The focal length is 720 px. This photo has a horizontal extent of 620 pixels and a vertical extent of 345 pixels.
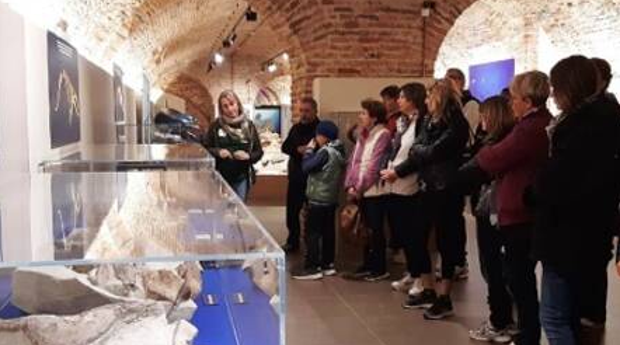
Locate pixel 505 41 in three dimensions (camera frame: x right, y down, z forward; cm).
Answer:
(341, -228, 1278)

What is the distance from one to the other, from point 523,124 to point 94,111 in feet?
14.0

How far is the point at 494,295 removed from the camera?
4.56 metres

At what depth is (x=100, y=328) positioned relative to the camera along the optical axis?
5.99ft

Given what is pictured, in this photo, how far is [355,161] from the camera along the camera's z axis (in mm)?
6167

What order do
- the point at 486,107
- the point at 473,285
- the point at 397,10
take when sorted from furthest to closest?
1. the point at 397,10
2. the point at 473,285
3. the point at 486,107

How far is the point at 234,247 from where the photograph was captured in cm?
141

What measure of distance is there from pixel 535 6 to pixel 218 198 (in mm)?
10396

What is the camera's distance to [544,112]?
3.73 m

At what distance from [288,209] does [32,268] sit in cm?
641

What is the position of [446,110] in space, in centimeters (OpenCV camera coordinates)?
(92, -42, 492)

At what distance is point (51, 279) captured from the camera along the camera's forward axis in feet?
5.45

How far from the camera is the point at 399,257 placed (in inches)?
286

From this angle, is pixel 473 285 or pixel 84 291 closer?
pixel 84 291

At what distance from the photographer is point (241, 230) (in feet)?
5.31

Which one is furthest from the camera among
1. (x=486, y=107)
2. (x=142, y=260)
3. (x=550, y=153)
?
(x=486, y=107)

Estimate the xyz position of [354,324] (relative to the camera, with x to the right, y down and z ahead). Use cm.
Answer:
(30, 104, 493)

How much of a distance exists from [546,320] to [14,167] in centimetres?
251

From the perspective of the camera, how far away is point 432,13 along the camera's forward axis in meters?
9.63

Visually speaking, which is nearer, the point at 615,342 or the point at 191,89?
the point at 615,342

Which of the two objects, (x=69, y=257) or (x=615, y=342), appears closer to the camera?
(x=69, y=257)

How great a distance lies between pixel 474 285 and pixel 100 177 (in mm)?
3703

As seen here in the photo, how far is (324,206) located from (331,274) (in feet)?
2.07
